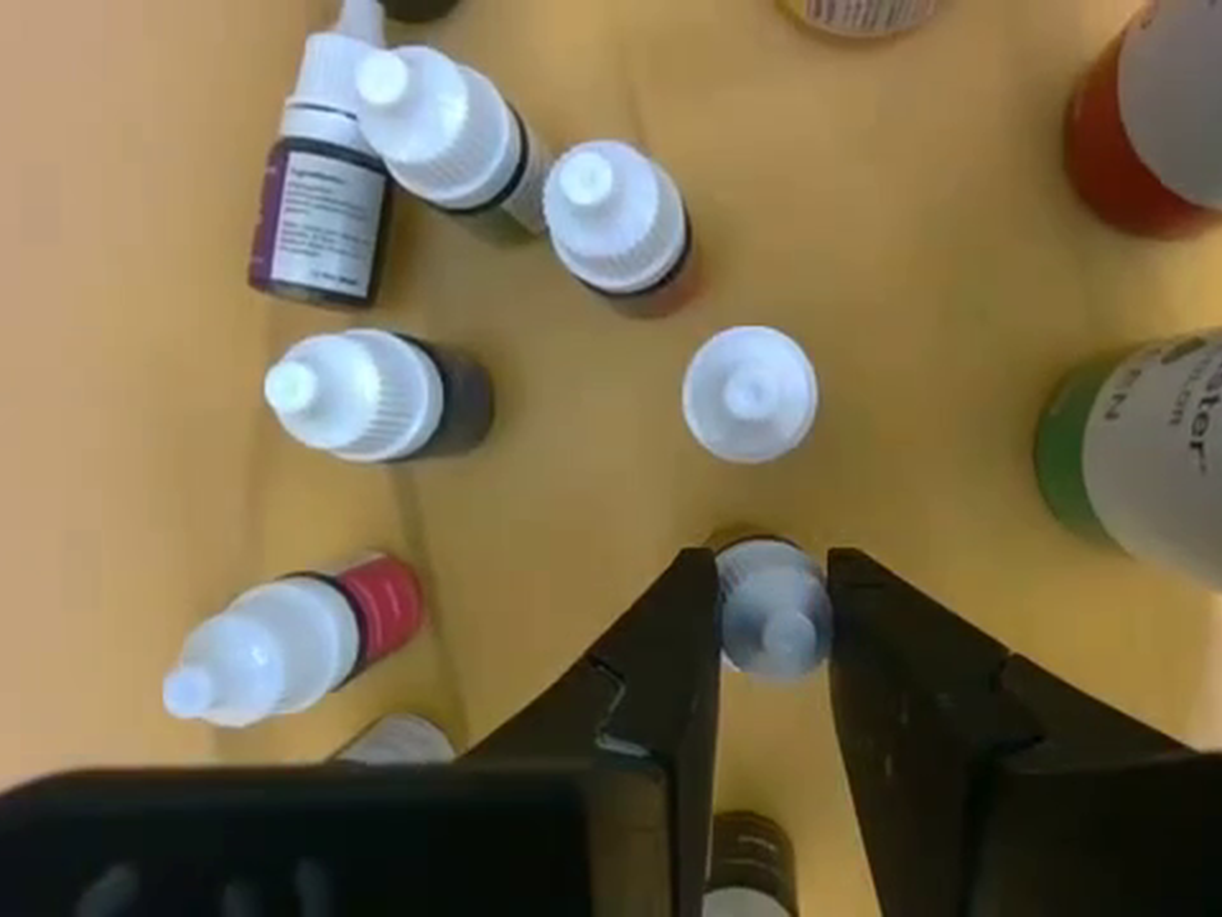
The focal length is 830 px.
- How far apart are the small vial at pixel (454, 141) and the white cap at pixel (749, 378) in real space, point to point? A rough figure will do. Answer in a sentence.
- Taking depth into account, the small vial at pixel (454, 141) and the white cap at pixel (749, 378) are 5 centimetres apart.
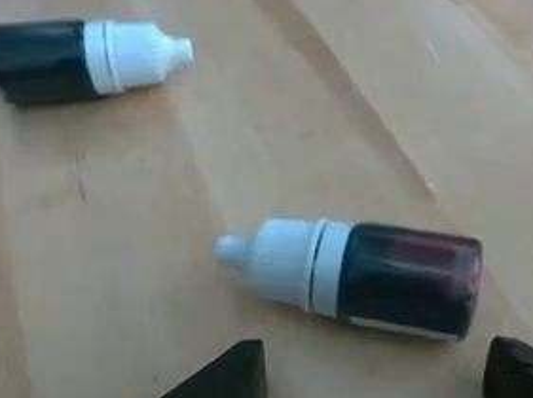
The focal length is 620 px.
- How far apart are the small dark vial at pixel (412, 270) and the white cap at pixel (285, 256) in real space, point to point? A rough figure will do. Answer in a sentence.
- Taking depth into account, the small dark vial at pixel (412, 270) and the white cap at pixel (285, 256) are 2 centimetres apart.
